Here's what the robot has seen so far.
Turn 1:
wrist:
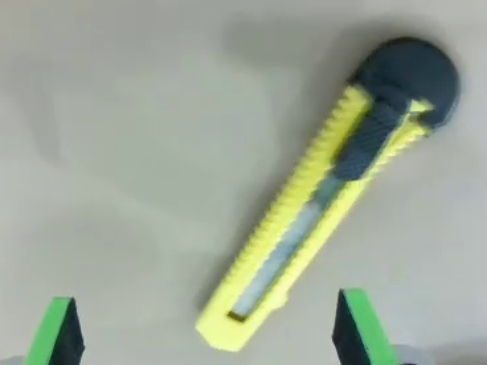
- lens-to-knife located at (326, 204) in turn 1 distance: 7 inches
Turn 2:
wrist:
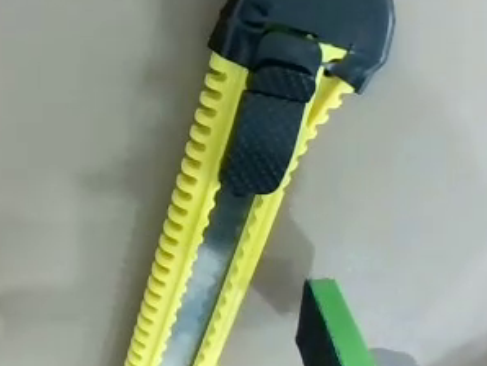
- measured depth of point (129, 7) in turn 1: 6 inches
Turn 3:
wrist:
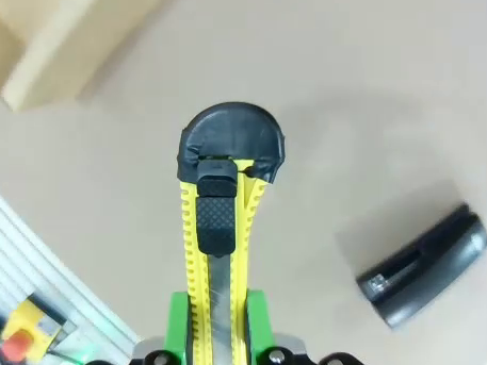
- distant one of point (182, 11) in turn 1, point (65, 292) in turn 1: Point (65, 292) in turn 1
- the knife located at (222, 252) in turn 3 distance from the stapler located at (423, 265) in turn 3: 8 inches
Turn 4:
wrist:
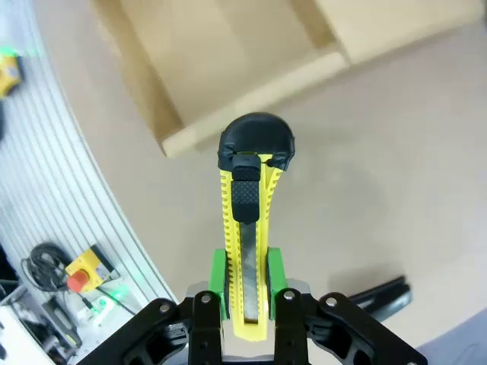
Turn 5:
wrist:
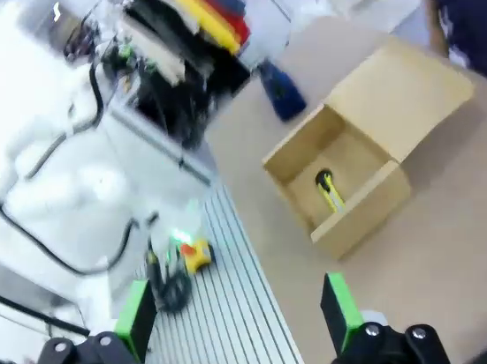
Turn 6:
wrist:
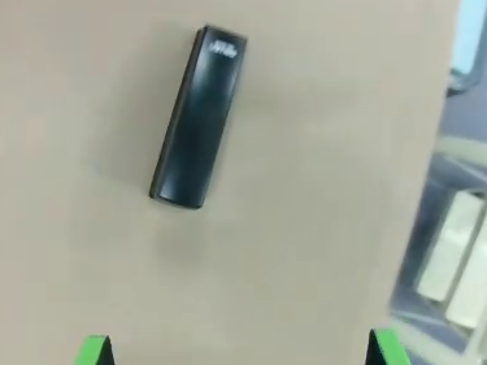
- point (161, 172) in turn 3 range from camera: 12 inches
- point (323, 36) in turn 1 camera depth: 6 inches
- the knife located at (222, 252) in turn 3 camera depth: 5 inches
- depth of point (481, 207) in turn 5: 16 inches
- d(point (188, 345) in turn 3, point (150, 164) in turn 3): 8 inches
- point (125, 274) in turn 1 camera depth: 8 inches
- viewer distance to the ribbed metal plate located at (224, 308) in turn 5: 32 inches
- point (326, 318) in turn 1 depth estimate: 8 inches
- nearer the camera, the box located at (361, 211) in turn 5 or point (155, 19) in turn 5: The box located at (361, 211) in turn 5
